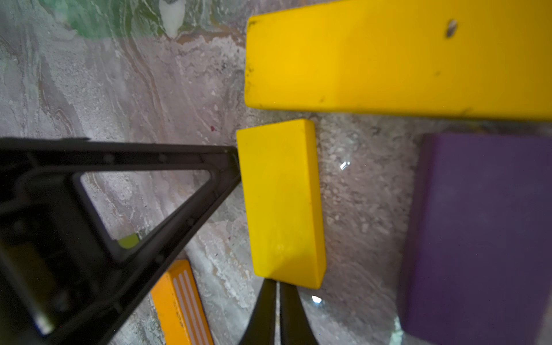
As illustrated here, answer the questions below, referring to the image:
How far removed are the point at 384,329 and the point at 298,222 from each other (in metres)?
0.057

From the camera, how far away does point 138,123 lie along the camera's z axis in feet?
0.430

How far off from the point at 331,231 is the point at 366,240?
0.54 inches

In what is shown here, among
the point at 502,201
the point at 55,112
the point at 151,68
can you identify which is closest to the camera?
the point at 502,201

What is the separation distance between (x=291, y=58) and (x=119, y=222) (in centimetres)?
18.4

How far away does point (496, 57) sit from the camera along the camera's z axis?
0.146ft

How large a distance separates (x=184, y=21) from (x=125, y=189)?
0.121 metres

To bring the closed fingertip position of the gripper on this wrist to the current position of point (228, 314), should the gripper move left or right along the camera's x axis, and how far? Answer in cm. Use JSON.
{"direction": "left", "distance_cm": 3.1}

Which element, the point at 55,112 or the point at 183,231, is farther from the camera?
the point at 55,112

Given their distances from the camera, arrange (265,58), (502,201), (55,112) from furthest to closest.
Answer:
(55,112), (265,58), (502,201)

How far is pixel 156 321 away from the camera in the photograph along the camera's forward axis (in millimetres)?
160

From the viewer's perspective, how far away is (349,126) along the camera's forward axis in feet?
0.244

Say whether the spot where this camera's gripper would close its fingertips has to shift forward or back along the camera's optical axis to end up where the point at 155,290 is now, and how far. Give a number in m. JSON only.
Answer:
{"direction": "forward", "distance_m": 0.030}

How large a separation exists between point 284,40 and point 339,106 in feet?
0.093

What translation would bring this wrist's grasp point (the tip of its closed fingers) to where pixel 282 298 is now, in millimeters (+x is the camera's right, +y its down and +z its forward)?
(2, -4, -21)

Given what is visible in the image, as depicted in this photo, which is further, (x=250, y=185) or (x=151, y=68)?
(x=151, y=68)

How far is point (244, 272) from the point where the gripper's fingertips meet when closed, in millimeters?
24

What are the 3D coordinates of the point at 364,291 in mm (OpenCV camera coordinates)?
(37, 48, 81)

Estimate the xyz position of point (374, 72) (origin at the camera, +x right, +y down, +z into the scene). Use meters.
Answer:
(0.028, -0.026, 0.055)

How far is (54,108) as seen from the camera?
0.184m

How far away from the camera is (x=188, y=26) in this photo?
101mm

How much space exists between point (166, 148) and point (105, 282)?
0.149 feet

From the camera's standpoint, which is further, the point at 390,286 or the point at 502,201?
the point at 390,286

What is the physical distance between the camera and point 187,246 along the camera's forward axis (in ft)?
0.418

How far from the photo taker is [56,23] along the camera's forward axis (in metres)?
0.159

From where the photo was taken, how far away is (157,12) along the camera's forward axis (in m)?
0.109

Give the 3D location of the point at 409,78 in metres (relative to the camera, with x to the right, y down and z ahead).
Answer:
(0.036, -0.023, 0.052)
